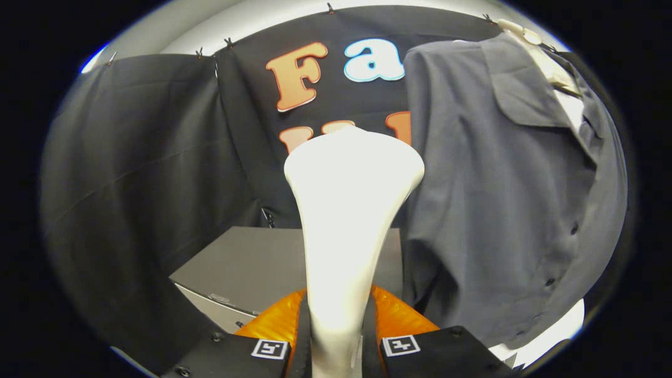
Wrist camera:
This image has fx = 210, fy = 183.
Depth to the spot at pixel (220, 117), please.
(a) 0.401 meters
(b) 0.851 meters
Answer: (b)
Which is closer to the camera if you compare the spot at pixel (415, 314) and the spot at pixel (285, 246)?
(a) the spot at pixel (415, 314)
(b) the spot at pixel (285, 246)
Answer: (a)
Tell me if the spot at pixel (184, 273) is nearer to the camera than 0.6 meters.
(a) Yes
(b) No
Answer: (a)
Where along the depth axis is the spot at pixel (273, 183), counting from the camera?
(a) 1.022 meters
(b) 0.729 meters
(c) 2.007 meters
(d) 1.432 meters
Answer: (a)
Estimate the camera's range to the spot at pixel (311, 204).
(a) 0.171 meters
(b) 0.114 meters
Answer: (b)
